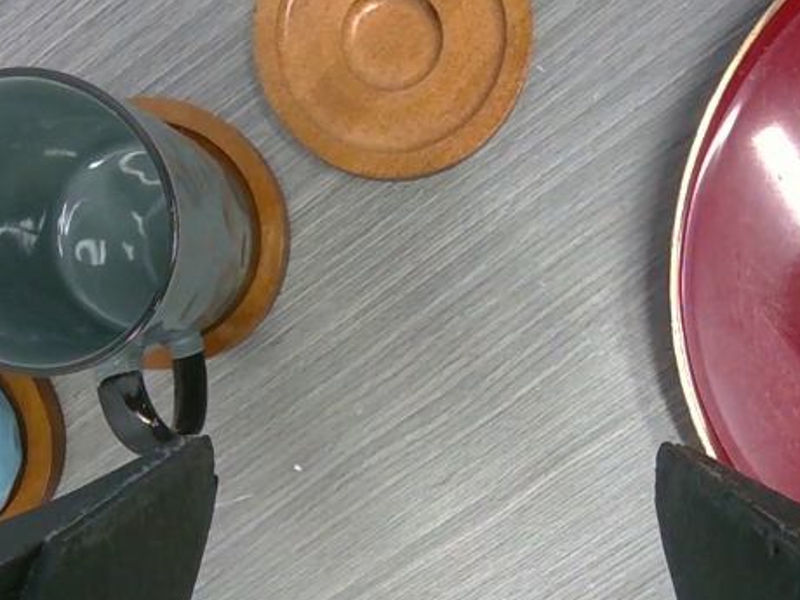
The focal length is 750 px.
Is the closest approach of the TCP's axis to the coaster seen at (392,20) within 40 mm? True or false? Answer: True
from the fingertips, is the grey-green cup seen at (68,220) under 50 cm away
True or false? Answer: True
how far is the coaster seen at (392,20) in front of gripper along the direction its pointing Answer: The coaster seen at (392,20): 21 cm.
